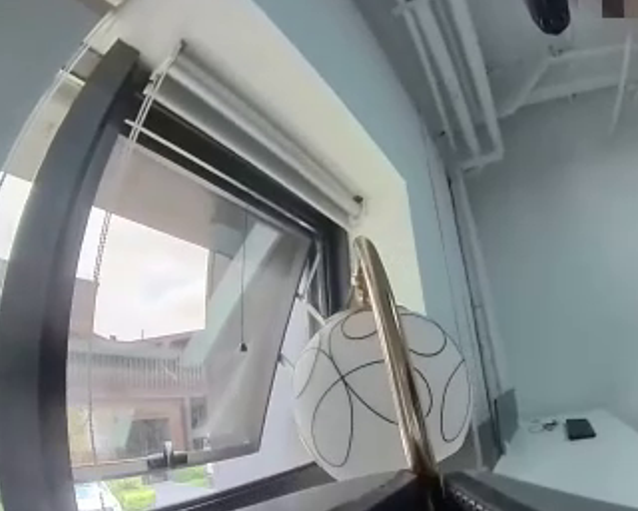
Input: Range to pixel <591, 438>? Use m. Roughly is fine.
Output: 0.7m
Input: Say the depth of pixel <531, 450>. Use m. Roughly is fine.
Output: 0.8m
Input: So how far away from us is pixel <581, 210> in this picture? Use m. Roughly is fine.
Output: 1.6m
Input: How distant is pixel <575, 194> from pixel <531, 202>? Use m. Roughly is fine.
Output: 0.3m
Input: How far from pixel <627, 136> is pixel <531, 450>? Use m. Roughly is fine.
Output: 2.3m
